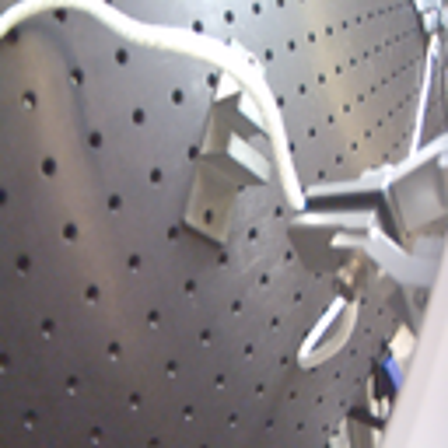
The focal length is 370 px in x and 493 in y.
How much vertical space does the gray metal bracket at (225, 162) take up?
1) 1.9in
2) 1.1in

2

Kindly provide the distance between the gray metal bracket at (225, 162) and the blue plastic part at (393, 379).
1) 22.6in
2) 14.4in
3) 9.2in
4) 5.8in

3

